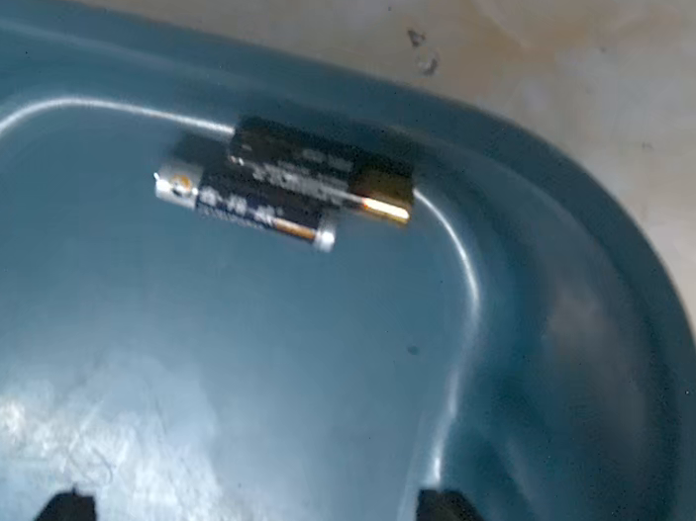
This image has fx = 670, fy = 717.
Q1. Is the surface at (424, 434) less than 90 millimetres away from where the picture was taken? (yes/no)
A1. no

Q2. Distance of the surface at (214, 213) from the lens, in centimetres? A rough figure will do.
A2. about 15 centimetres

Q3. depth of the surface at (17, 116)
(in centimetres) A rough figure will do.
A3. about 15 centimetres

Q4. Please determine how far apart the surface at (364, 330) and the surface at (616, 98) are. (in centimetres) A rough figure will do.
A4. about 8 centimetres

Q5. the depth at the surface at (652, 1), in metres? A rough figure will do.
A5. about 0.16 metres

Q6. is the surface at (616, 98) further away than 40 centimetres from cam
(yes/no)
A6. no

